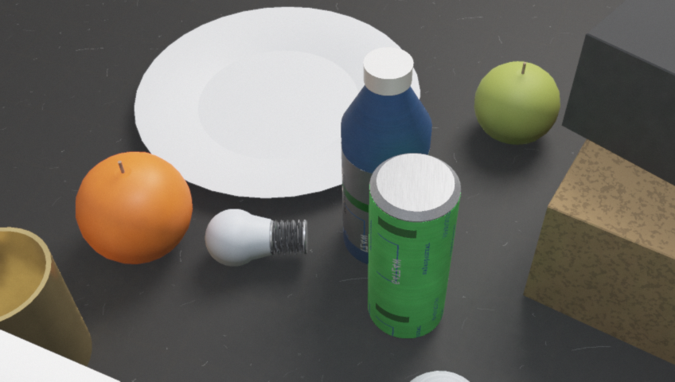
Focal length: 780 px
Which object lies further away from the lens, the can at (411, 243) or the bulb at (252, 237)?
bulb

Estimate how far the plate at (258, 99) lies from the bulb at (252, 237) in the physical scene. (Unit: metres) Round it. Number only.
0.18

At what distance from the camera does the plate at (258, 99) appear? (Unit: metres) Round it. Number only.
0.69

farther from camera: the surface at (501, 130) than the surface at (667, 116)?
Yes

